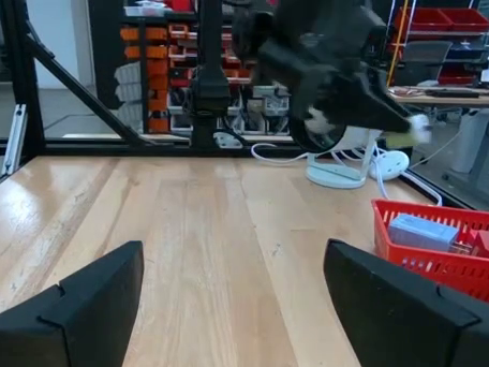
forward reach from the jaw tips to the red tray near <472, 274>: 167 millimeters.
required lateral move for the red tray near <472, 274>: Right.
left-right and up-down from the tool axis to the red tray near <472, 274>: 234 millimeters right and 120 millimeters down.
